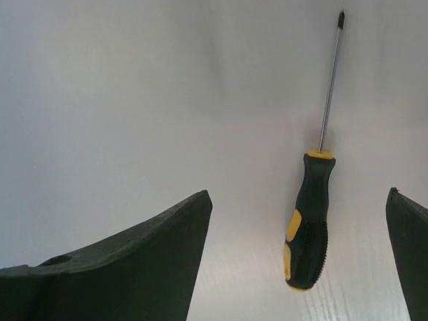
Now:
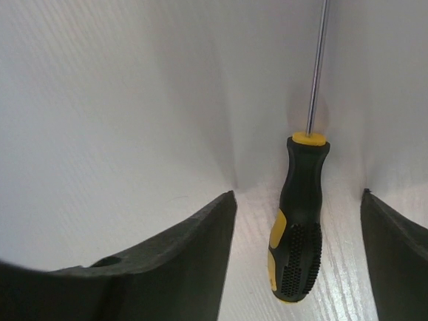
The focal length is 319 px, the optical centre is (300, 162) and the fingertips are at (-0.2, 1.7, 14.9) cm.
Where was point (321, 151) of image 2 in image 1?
[329, 163]
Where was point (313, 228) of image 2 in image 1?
[321, 225]
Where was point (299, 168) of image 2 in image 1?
[312, 175]
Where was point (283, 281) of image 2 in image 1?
[297, 269]
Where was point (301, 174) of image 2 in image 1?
[313, 180]
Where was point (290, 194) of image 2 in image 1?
[304, 197]
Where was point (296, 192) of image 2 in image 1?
[310, 195]
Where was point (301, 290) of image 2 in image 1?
[311, 277]
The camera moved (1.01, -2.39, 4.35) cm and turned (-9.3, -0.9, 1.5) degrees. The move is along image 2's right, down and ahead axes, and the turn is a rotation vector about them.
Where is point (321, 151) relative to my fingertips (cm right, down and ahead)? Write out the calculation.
Same point in image 1: (329, 163)
Lens distortion: small
Without the rotation = (329, 163) rotated by (9.3, 0.9, -1.5) degrees = (334, 110)
Disparity in y = 110 - 151 = -41 px
Pixels from centre = 110 - 162 = -52 px
Depth = (focal length · move down - pixels from centre · move ahead) / disparity = (319 · (-2.39) - (-52) · 4.35) / (-41) = (-762.41 - (-226.2)) / (-41) = -536.21 / (-41) = 13.1 cm
Right of the camera = (x - centre x) · depth / focal length = (321 - 300) · 13.1 / 319 = 0.9 cm
Down from the camera = (y - centre y) · depth / focal length = (151 - 162) · 13.1 / 319 = -0.5 cm
From the fingertips = (right, down, depth) - fingertips = (0.9, -0.5, 13.1) - (-0.2, 1.7, 14.9) = (1.1, -2.2, -1.8) cm
Would closing now pinch that exact spot? no
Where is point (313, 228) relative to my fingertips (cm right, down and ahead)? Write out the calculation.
Same point in image 1: (321, 225)
Lens distortion: small
Without the rotation = (321, 225) rotated by (9.3, 0.9, -1.5) degrees = (327, 172)
Disparity in y = 172 - 228 = -56 px
Pixels from centre = 172 - 162 = 10 px
Depth = (focal length · move down - pixels from centre · move ahead) / disparity = (319 · (-2.39) - 10 · 4.35) / (-56) = (-762.41 - 43.5) / (-56) = -805.91 / (-56) = 14.4 cm
Right of the camera = (x - centre x) · depth / focal length = (313 - 300) · 14.4 / 319 = 0.6 cm
Down from the camera = (y - centre y) · depth / focal length = (228 - 162) · 14.4 / 319 = 3.0 cm
From the fingertips = (right, down, depth) - fingertips = (0.6, 3.0, 14.4) - (-0.2, 1.7, 14.9) = (0.8, 1.3, -0.5) cm
Would closing now pinch that exact spot? yes
